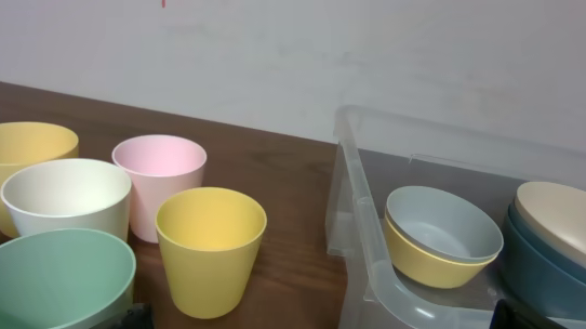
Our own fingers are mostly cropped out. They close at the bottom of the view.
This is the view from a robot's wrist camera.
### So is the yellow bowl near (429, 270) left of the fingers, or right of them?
right

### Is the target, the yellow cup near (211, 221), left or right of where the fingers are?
left

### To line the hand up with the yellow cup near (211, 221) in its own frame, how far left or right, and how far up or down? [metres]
left by 0.087 / down by 0.076

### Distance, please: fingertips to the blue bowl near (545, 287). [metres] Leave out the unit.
0.311

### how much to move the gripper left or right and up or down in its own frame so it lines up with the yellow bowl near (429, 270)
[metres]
right by 0.105 / down by 0.133

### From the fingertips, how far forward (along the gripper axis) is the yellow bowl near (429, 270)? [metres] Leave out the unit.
0.191

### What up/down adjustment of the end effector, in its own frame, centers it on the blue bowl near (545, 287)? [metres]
down by 0.143

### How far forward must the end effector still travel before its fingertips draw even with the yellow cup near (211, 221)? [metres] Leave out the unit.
0.182

